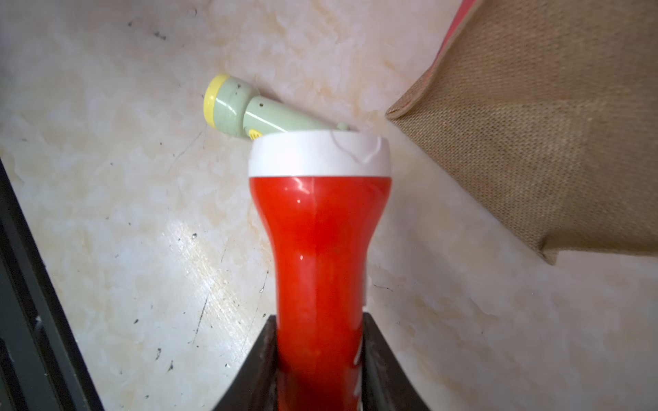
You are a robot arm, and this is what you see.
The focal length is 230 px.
Query: Judge whether the tote bag seen at column 534, row 124 lies more than 8 centimetres away from the camera. Yes or no?
Result: Yes
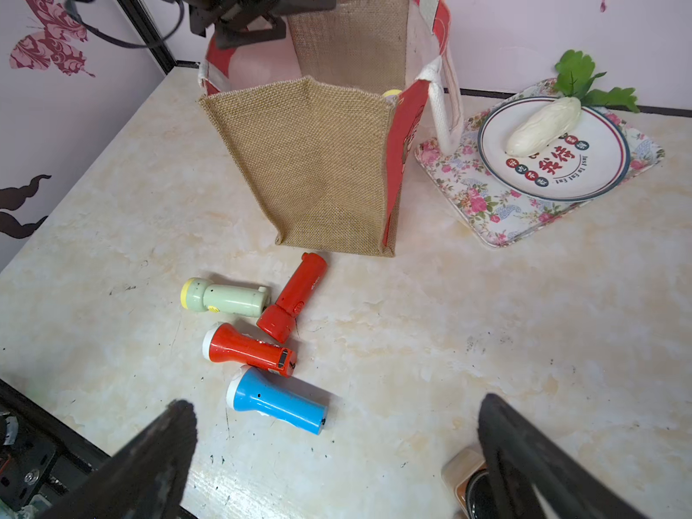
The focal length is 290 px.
Query: Judge whether the white plate seen at column 607, row 134 lies more than 100 centimetres away from the camera. Yes or no?
Result: No
